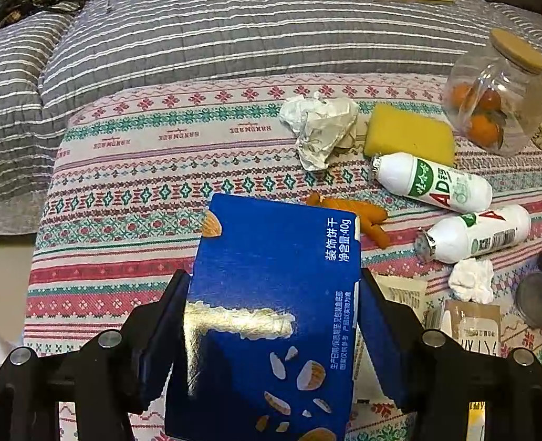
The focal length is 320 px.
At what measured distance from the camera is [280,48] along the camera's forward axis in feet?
1.159

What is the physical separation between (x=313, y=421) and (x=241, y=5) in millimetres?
449

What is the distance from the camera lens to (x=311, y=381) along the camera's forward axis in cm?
9.4

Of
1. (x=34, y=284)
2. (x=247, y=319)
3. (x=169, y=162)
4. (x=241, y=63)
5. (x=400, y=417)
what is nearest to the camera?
(x=247, y=319)

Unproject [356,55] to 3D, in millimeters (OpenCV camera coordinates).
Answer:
(110, -210, 367)

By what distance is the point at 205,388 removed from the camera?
0.091m

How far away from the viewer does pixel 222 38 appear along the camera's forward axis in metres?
0.343

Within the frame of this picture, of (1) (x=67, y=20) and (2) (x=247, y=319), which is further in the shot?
(1) (x=67, y=20)

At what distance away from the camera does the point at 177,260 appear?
23.4 cm

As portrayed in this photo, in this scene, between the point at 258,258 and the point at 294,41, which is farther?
the point at 294,41

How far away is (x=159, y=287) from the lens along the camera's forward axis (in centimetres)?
22.1

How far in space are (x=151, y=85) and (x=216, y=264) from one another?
31.5 cm

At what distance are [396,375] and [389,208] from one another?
0.218 m

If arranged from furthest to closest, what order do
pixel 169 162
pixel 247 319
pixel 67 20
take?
pixel 67 20 → pixel 169 162 → pixel 247 319

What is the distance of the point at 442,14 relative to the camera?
1.340ft

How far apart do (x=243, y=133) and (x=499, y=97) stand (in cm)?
28.9

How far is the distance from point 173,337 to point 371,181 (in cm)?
23.7

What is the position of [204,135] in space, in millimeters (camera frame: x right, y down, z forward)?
(-65, -82, 302)

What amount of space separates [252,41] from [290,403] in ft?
1.232

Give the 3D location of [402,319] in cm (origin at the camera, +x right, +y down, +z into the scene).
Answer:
(3.8, 2.9, 8.6)

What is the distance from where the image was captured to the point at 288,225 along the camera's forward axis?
0.115 meters

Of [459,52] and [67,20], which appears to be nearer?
[459,52]

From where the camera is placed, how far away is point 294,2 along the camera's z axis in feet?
1.207
